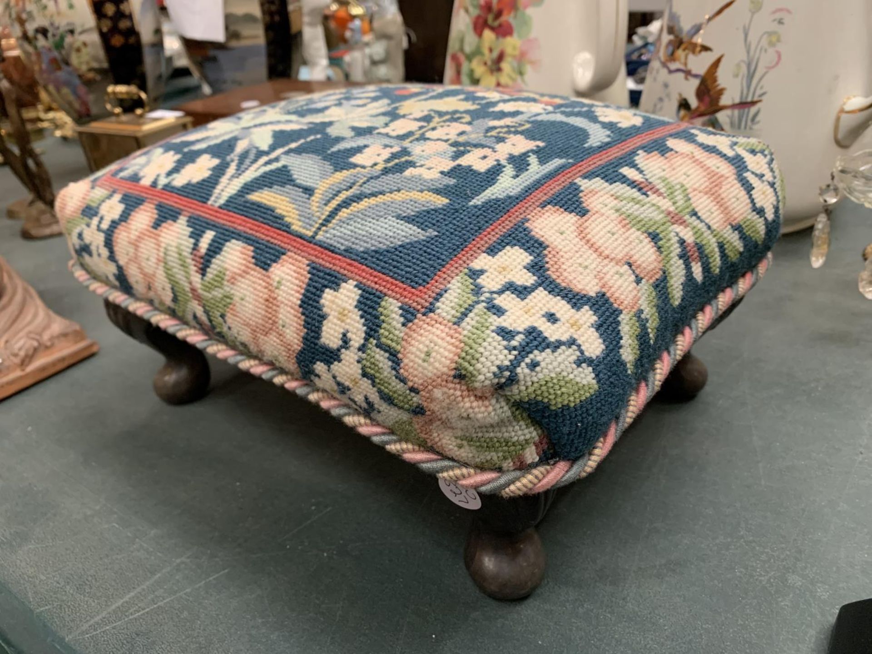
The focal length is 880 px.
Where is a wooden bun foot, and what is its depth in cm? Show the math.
Pixel: (505, 562)
Opposite edges: (466, 549), (543, 575)
Size in the image = √((543 - 466)² + (575 - 549)²) = 81 px
Physical size ≈ 4.4 cm
Depth = focal length · physical size / size in the image = 880 · 4.4 / 81 = 47.8 cm
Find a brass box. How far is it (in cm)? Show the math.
Pixel: (125, 136)
Opposite edges: (82, 146), (191, 120)
Size in the image = √((191 - 82)² + (146 - 120)²) = 112 px
Physical size ≈ 12.1 cm
Depth = focal length · physical size / size in the image = 880 · 12.1 / 112 = 95.1 cm
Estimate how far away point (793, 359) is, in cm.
65.1
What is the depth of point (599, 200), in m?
0.43
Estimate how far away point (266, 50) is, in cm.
114.6
